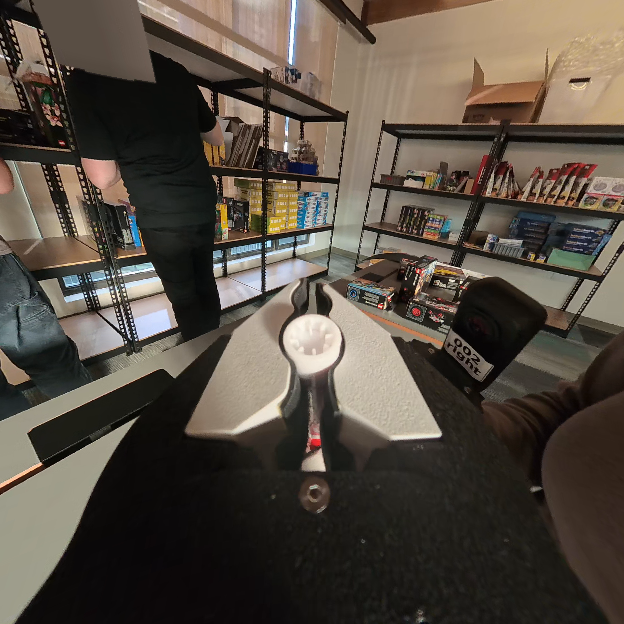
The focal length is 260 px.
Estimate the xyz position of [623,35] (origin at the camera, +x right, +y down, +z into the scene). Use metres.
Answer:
(2.418, -2.141, 2.030)

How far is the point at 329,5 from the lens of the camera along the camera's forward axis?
2664 millimetres

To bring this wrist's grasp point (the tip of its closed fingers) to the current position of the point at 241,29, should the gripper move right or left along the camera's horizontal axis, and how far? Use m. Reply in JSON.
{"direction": "left", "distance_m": 0.596}

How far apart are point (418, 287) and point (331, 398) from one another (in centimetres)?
132.3

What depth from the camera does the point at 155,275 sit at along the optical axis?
2.439 meters

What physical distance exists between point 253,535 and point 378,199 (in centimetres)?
436.1

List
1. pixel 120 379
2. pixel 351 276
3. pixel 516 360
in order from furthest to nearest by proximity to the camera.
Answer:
pixel 516 360 → pixel 351 276 → pixel 120 379

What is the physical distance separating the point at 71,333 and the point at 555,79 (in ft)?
14.069

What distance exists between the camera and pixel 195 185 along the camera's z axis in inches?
47.69

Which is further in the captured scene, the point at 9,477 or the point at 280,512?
the point at 9,477

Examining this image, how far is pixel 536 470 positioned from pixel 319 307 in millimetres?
345

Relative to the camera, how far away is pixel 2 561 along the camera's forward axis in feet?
1.134

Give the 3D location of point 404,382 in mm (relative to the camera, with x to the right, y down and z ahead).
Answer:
(27, 21, 77)

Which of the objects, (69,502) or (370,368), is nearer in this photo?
(370,368)

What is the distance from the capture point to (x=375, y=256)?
2.137 metres

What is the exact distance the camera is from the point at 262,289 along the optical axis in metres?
2.649

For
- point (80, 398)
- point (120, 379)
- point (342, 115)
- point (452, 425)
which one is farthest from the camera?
point (342, 115)

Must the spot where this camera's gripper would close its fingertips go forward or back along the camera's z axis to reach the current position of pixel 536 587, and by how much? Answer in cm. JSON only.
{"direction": "back", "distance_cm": 11.3}

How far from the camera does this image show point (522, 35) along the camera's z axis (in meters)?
2.599

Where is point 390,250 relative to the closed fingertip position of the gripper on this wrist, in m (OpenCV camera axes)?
(1.162, -0.901, 3.723)

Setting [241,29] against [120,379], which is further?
[241,29]

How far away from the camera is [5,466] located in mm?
448

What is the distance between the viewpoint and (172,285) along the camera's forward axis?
55.48 inches

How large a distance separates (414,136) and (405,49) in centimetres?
96.9

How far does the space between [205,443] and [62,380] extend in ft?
5.000

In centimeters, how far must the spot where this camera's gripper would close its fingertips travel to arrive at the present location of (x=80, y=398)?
70.3

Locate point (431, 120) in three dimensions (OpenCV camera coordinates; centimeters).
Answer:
(147.9, -237.5, 325.1)
